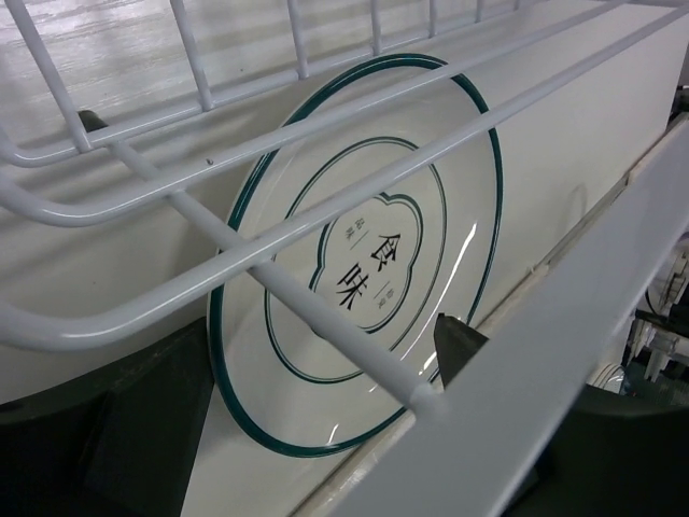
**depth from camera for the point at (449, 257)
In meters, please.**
0.245 meters.

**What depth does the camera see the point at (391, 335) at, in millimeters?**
227 millimeters.

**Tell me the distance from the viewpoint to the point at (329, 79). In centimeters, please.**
14.7 centimeters.

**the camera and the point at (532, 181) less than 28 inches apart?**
Yes.

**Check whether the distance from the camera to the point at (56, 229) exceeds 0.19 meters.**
No.

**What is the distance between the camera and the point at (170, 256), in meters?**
0.130 meters.

